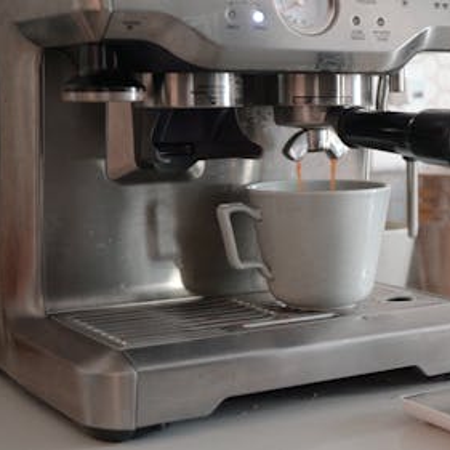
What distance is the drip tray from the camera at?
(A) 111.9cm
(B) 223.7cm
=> A
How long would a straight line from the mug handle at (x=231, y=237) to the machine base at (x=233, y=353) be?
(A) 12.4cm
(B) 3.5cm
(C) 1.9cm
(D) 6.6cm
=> A
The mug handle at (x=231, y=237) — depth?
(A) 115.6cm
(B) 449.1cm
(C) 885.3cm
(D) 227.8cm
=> A
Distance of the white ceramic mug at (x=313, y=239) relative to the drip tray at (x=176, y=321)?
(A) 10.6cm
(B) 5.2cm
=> A
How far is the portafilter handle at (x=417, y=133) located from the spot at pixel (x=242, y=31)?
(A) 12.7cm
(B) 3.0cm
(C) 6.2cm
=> A
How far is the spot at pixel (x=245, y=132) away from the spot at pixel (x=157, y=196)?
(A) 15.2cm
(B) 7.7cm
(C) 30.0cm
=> B
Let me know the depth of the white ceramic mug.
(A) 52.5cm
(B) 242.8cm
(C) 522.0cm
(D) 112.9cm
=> D
